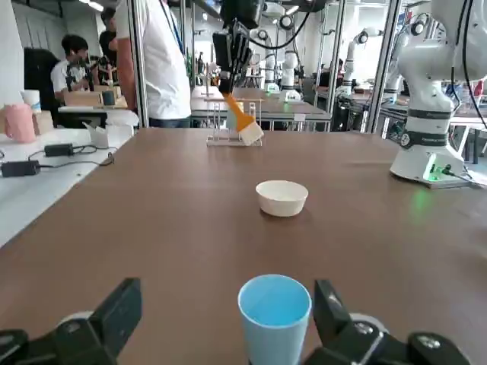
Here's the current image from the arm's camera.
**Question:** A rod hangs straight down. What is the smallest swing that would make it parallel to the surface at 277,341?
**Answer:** 10 deg

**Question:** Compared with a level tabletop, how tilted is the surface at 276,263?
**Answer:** 0 deg

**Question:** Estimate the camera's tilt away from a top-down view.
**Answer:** 68 deg

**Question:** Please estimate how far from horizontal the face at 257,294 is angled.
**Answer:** 75 deg

